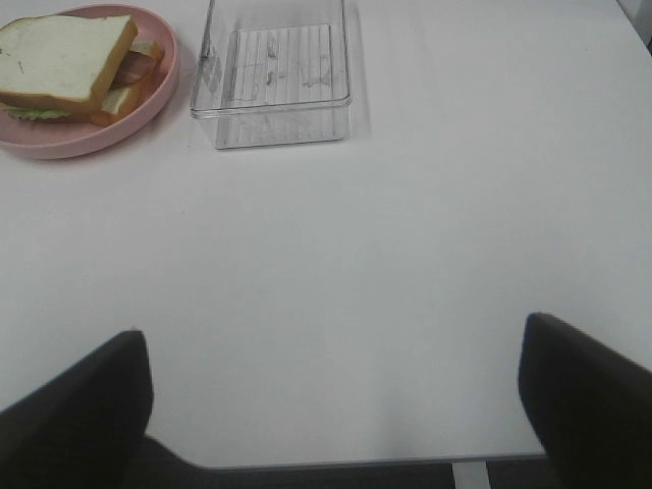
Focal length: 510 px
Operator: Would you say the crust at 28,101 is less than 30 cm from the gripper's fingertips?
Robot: no
